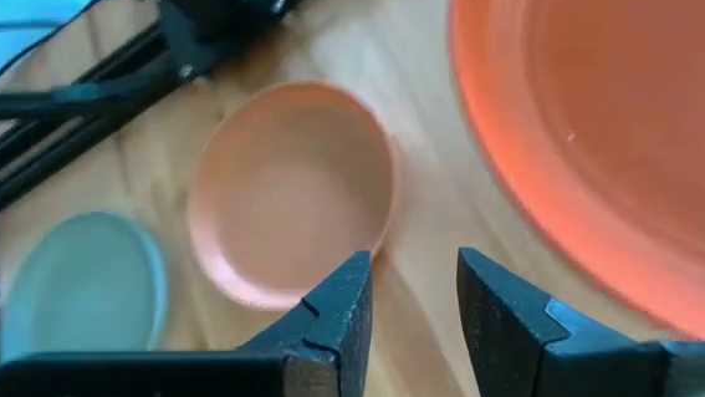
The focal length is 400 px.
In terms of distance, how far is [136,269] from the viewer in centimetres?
38.5

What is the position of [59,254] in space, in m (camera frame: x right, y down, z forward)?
(-0.295, 0.056, 0.423)

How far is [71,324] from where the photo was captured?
0.400 meters

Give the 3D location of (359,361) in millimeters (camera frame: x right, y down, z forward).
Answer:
(2, 34, 84)

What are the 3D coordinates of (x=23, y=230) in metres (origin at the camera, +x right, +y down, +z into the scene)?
(-0.358, 0.035, 0.459)

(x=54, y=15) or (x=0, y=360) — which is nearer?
(x=0, y=360)

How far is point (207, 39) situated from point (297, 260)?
0.228 meters

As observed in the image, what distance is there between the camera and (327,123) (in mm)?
345

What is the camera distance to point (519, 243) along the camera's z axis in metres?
0.270

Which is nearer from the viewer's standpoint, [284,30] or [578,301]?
[578,301]

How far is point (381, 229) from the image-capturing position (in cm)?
30.8

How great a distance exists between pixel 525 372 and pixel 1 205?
1.927 feet

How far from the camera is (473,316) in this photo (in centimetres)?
8.8

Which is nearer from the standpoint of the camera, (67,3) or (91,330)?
(91,330)

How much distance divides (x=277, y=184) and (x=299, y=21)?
0.526 feet

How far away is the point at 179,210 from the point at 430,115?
9.69 inches

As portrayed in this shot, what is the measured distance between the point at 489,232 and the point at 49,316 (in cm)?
42.6

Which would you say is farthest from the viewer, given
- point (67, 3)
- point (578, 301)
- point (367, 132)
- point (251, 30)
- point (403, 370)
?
point (67, 3)

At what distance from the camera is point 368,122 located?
318 mm

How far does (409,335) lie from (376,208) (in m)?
0.096

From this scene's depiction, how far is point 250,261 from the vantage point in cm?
34.5

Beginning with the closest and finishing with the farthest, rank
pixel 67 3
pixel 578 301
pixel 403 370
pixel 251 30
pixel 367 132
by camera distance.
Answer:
1. pixel 578 301
2. pixel 403 370
3. pixel 367 132
4. pixel 251 30
5. pixel 67 3

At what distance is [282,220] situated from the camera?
34.3 centimetres
